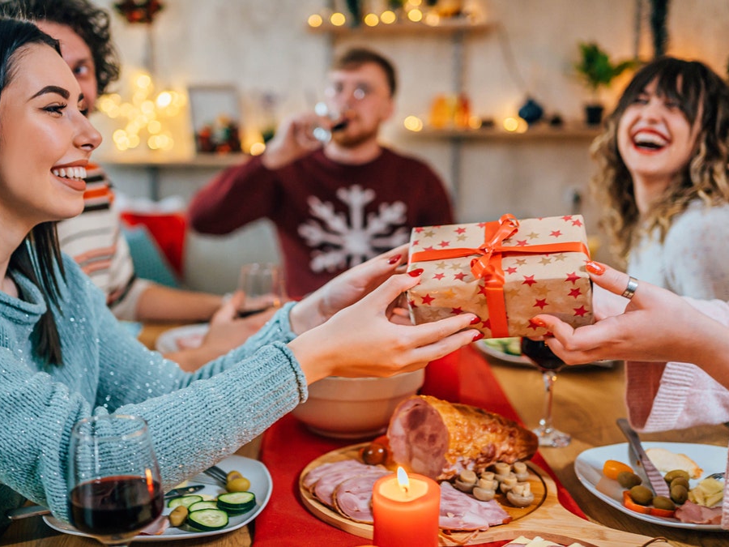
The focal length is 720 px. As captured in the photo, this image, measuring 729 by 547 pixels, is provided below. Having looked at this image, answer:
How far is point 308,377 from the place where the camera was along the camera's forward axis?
3.40 feet

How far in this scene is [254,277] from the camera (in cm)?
171

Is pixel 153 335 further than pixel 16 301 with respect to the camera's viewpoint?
Yes

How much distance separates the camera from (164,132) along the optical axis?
485 cm

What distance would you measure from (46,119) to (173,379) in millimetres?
560

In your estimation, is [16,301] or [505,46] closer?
[16,301]

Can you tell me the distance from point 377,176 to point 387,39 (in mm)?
1828

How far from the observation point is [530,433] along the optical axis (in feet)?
4.07

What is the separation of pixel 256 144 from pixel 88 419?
4.19 m

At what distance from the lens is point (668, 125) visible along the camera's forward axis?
1906mm

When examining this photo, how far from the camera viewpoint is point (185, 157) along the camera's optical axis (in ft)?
15.7

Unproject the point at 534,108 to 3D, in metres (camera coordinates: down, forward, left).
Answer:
(-1.02, 4.54, -1.05)

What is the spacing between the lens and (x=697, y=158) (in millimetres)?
1891

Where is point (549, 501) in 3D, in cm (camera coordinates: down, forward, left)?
(34, 109, -27)

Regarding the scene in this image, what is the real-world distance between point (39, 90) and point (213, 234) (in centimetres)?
226

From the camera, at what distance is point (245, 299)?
1745 millimetres

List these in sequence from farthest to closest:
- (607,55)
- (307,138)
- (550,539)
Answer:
(607,55), (307,138), (550,539)

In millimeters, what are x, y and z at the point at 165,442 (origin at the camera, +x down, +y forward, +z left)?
(225, 945, 264)

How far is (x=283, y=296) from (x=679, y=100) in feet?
3.70

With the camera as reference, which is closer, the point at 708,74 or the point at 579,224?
the point at 579,224

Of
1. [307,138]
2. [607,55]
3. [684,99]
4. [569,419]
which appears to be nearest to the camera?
[569,419]

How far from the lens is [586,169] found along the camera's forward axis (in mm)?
4870

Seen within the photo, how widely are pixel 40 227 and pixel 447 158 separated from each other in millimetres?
3886
